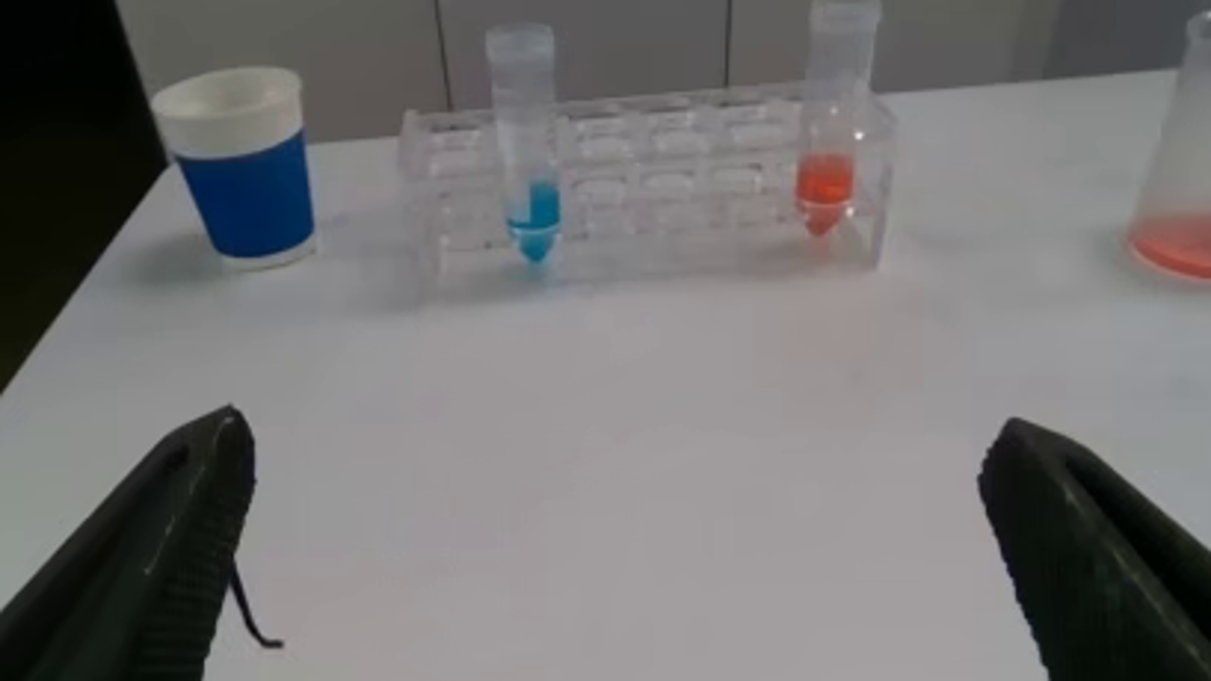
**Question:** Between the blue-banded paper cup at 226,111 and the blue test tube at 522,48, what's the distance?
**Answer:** 7.5 inches

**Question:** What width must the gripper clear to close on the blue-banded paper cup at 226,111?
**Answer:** 2.5 inches

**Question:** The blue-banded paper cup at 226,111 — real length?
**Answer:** 4.2 inches

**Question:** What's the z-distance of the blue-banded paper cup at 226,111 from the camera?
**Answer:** 20.8 inches

